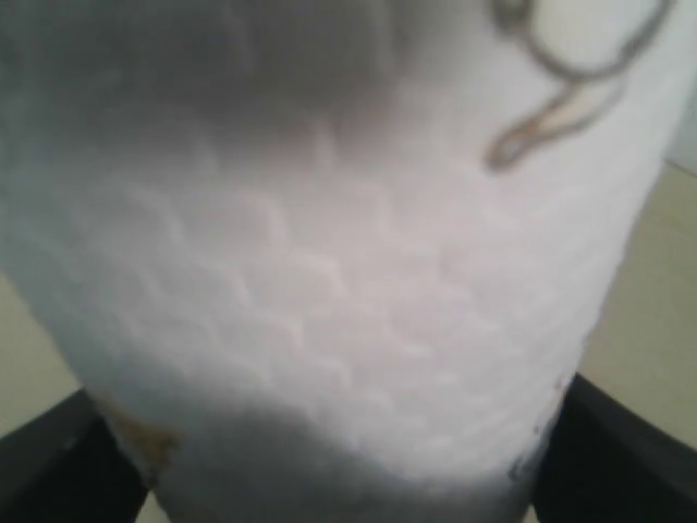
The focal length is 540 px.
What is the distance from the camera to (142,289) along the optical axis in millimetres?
53

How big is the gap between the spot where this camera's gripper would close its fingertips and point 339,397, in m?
0.062

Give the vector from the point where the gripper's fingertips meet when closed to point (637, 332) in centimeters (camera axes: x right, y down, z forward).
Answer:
(17.2, 2.3, 19.9)

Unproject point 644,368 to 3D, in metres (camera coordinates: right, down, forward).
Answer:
(0.166, 0.072, 0.303)

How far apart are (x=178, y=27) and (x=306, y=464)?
0.162 feet

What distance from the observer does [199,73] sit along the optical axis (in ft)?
0.140

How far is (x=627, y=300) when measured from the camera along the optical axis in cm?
33.6

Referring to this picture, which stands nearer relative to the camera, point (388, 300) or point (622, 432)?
point (388, 300)

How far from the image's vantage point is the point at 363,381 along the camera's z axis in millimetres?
59

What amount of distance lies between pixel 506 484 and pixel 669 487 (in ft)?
0.072

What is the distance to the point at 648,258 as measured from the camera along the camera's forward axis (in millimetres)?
359

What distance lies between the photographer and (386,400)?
0.199ft

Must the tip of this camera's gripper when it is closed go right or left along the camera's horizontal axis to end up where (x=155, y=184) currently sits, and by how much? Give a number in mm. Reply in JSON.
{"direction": "left", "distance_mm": 16}

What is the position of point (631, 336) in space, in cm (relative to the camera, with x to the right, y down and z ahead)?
(16.7, 5.7, 31.8)

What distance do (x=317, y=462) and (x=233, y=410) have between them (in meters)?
0.012

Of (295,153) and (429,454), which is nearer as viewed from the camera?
(295,153)

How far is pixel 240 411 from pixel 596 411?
0.052 m

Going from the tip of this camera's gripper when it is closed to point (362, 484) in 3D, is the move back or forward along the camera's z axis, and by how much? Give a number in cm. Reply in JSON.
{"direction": "back", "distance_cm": 5.4}

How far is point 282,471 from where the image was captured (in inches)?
2.55

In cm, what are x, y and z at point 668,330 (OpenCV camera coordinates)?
(19.0, 5.4, 32.0)

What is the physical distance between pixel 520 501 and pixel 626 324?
27.5 centimetres

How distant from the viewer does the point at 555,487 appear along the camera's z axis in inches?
3.40

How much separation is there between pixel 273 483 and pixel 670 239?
1.260 ft

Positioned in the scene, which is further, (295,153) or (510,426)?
(510,426)

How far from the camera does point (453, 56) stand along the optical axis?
43 mm
